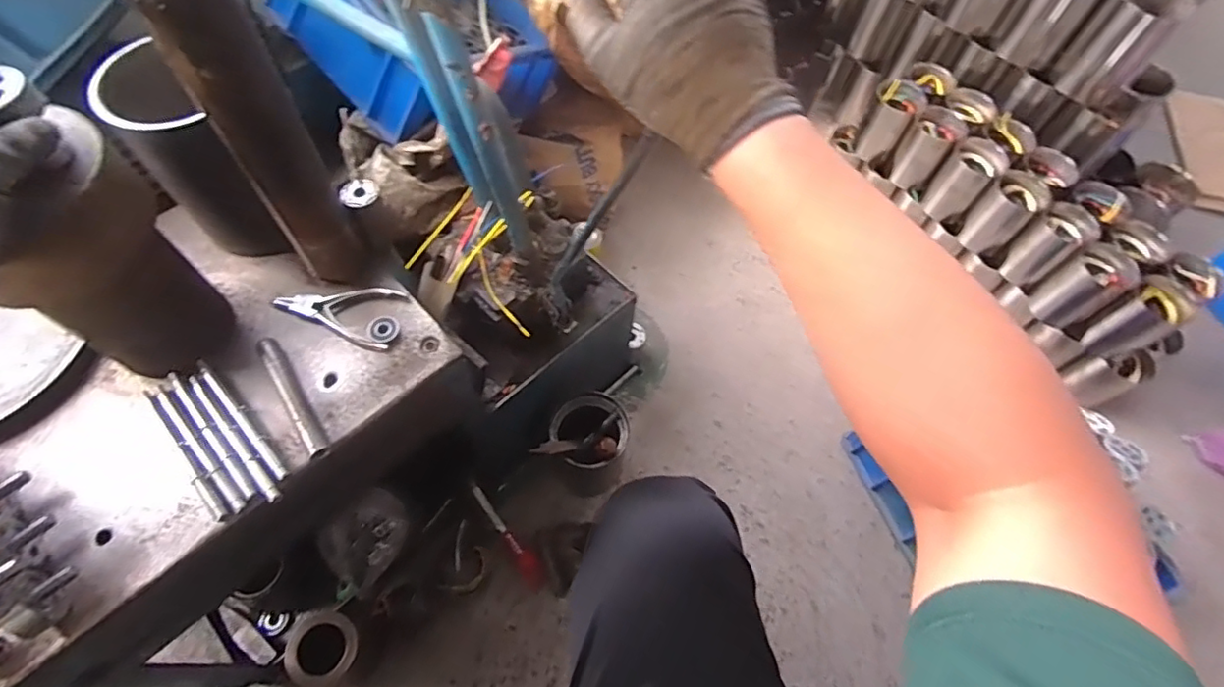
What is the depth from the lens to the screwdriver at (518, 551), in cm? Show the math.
Opposite edges: (474, 481), (539, 588)
Actual size parallel to the image plane ≈ 19.8 cm
Size in pixels = sqrt((539 - 474)^2 + (588 - 481)^2) = 125 px
Focal length ≈ 590 px
Distance from the camera = focal length * actual size / size in pixels = 590 * 19.8 / 125 = 93.5 cm
